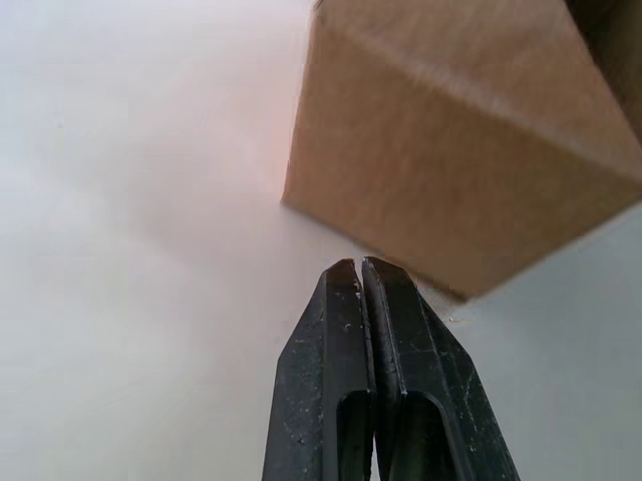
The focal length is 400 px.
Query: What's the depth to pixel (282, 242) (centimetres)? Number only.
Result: 12.3
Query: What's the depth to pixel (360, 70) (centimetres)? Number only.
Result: 6.8
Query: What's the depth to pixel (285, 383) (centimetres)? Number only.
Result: 6.1
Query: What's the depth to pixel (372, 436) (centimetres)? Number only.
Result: 6.1
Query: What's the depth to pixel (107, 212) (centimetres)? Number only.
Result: 11.8
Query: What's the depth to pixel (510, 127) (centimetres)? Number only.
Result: 6.5
